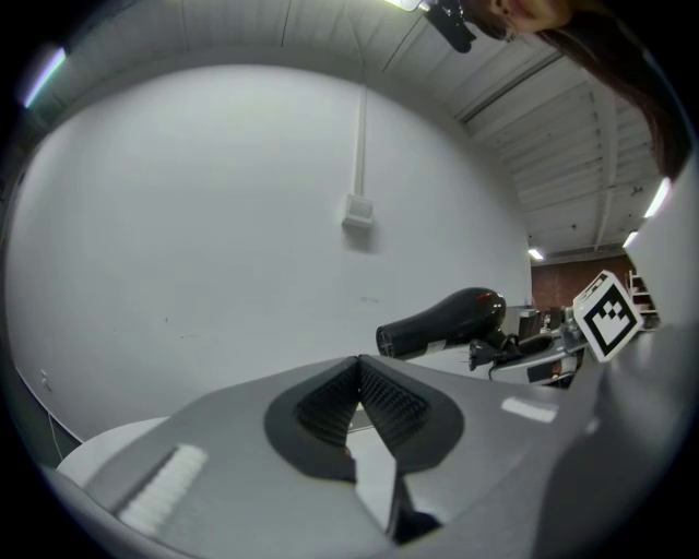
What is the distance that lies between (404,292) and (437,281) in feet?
0.569

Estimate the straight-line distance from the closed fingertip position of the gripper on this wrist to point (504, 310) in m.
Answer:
0.233

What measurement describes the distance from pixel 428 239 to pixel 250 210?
614mm

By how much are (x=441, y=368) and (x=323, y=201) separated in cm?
77.9

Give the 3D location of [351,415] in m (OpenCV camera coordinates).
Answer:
(0.000, 0.094, 0.094)

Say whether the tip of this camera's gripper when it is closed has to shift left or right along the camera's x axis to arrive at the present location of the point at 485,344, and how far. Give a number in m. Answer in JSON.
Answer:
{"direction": "right", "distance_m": 0.163}

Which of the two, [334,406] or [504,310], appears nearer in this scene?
[334,406]

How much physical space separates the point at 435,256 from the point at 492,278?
20.78 inches

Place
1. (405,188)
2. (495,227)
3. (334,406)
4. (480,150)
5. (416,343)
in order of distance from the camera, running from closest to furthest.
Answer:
(334,406)
(416,343)
(405,188)
(495,227)
(480,150)

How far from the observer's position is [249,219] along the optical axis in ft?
1.259

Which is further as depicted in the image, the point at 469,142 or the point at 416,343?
the point at 469,142

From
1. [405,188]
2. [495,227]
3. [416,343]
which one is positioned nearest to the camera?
[416,343]

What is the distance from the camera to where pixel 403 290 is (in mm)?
543

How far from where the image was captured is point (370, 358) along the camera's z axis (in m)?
0.102

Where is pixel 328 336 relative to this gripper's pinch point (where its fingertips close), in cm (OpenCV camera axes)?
(-7.3, 11.0, 33.2)

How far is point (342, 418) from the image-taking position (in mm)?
84

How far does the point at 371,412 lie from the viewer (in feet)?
0.293

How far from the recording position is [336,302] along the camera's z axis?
457mm

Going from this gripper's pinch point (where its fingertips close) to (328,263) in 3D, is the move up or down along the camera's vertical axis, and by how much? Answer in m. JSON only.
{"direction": "up", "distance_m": 0.095}

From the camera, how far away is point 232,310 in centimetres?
35.7

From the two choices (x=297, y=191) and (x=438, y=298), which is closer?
(x=297, y=191)

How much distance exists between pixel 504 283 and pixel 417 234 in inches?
32.87

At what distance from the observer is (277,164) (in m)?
0.415

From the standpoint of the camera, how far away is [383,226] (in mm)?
530

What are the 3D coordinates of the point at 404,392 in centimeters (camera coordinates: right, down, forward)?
(2.5, 5.3, 6.6)

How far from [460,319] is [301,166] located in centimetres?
55.6

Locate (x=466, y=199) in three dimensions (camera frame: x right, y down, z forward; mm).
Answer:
(635, -437, 748)
